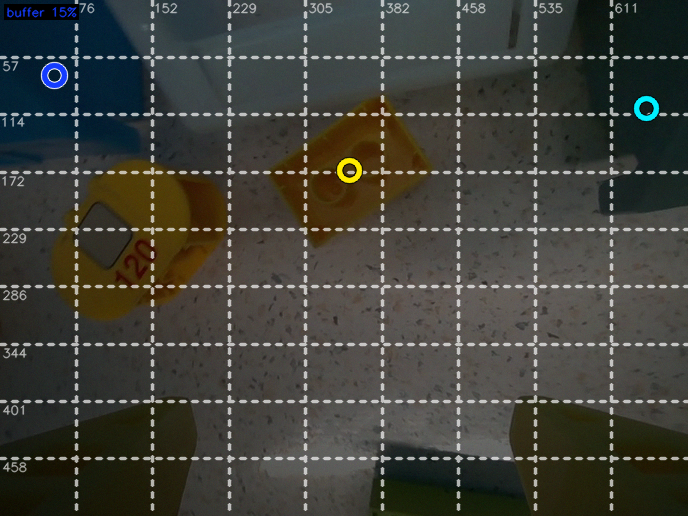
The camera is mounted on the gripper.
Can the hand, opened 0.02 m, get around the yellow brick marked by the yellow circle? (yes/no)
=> no
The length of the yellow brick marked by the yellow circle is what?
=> 0.047 m
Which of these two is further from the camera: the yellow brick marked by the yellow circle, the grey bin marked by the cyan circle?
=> the yellow brick
